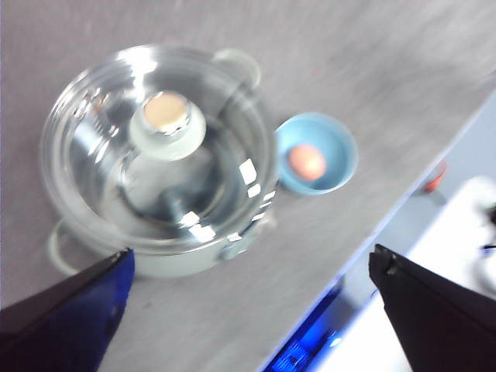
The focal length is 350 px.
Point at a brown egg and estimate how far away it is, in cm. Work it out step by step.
Position in the image: (307, 162)
Edge pixels: (293, 148), (321, 175)
Size in the image = sqrt((321 - 293)^2 + (175 - 148)^2) = 39 px
Actual size ≈ 5.8 cm
Depth = focal length * actual size / size in the image = 350 * 5.8 / 39 = 52.1 cm
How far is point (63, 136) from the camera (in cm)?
37.1
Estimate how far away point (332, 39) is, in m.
0.649
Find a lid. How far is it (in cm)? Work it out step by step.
Position in the image: (159, 149)
Edge pixels: (41, 149), (274, 149)
Size in the image = 274 - 41 = 233 px
Actual size ≈ 24.1 cm
Depth = focal length * actual size / size in the image = 350 * 24.1 / 233 = 36.2 cm
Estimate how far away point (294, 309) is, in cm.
46.5
